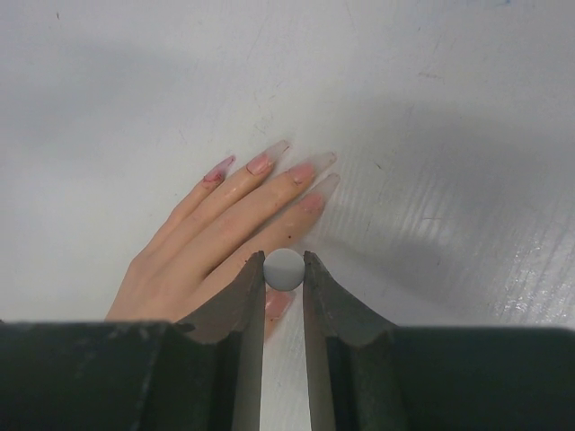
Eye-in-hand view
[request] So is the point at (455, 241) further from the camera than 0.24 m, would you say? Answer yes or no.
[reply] no
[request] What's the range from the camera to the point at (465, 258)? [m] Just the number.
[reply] 0.140
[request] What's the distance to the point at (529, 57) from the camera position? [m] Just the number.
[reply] 0.131
